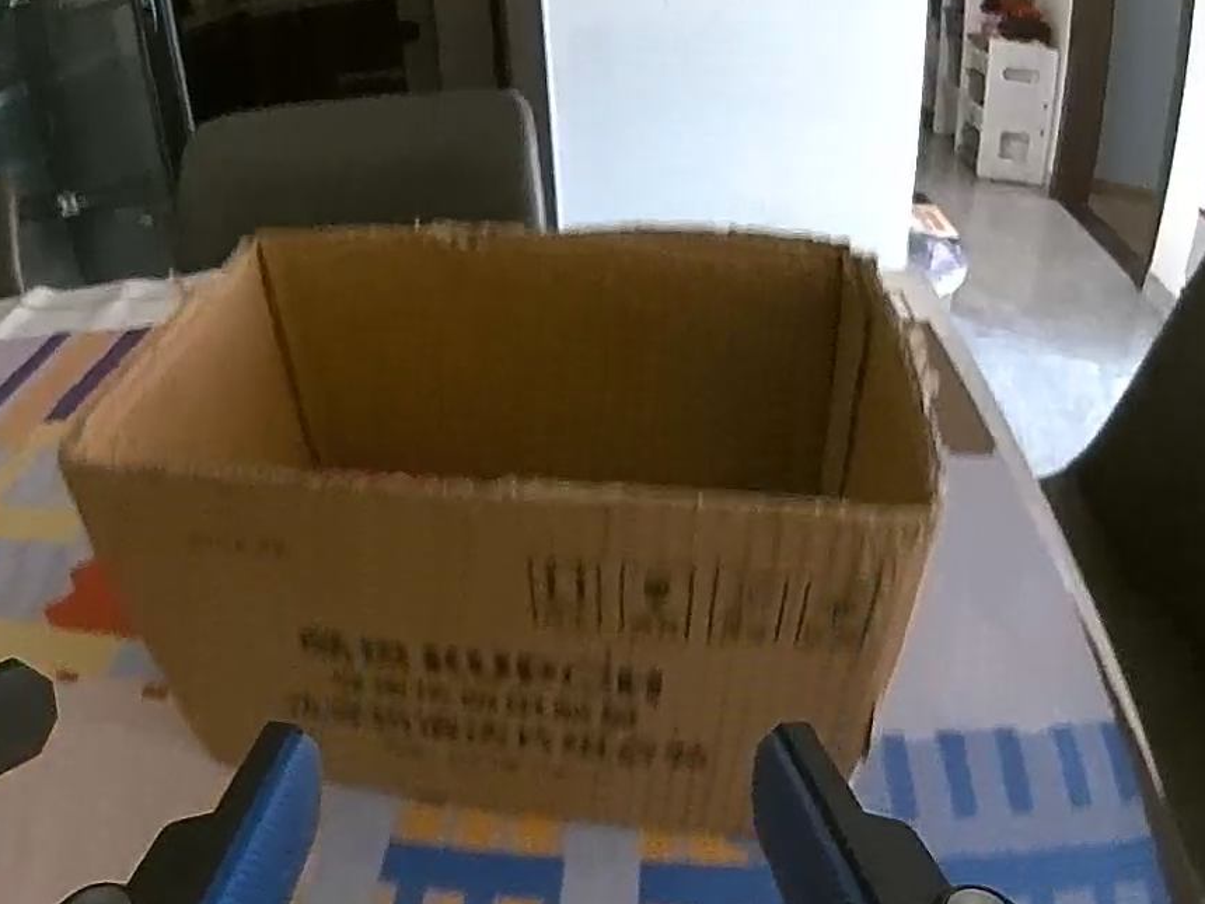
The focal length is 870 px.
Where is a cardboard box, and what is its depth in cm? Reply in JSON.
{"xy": [535, 522], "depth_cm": 18.9}
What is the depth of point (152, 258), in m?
1.73
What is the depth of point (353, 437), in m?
0.37
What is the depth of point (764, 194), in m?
1.31
